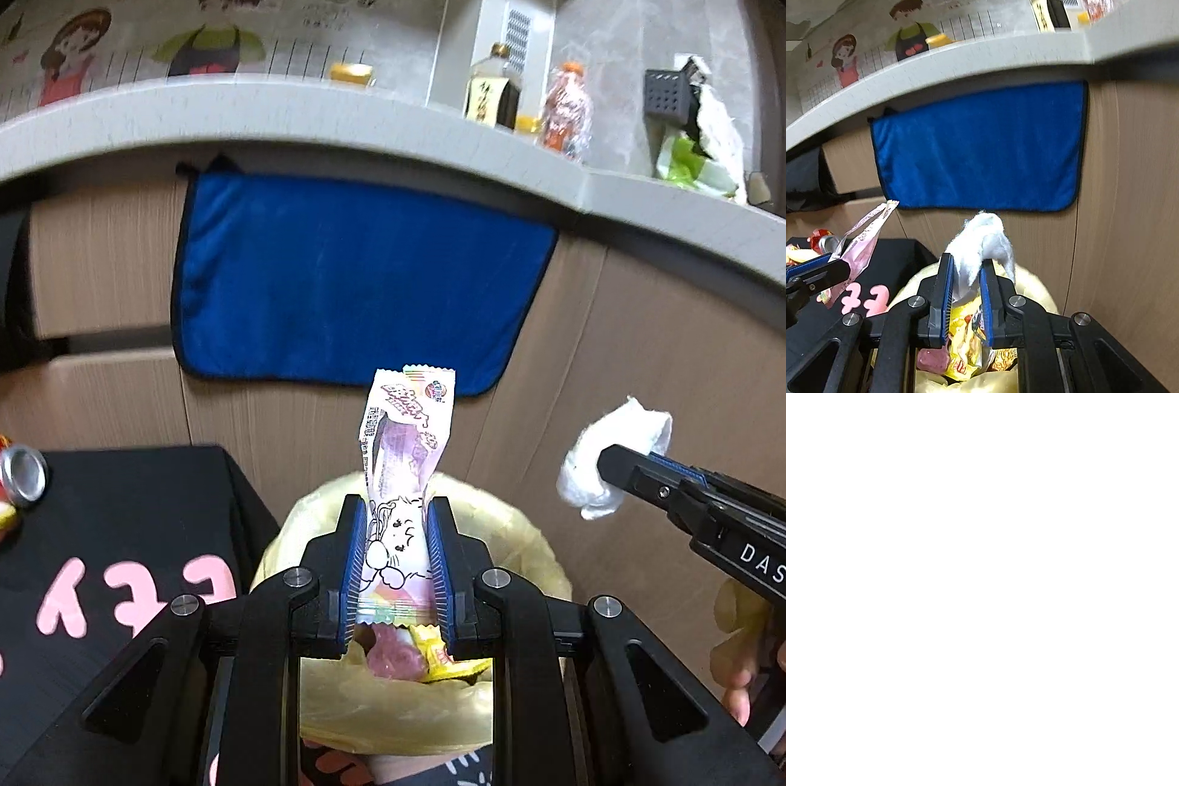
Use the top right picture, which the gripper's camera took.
Which would the camera see as farther away: the point at column 898, row 199 or the point at column 997, row 281?
point at column 898, row 199

Which object has the greater depth, the point at column 1071, row 255 or the point at column 874, row 119?
point at column 1071, row 255

Order the point at column 1045, row 113 and the point at column 1084, row 200 by distance to the camera: which is closest?
point at column 1045, row 113

Depth to the point at column 1086, row 172, please. (Unit: cm) Roughly is fine. Digits only.
34

What's the spatial distance between the point at column 1071, row 255 and the point at column 997, row 281 (cm)? Roughly is fine. Digits only.
38

